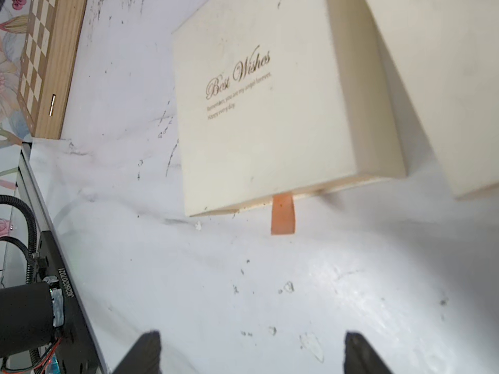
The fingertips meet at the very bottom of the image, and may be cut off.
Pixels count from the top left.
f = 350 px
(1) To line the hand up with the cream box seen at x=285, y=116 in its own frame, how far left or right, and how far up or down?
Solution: 12 millimeters to the right / 46 millimeters up
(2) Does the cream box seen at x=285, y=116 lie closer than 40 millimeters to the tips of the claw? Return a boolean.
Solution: False
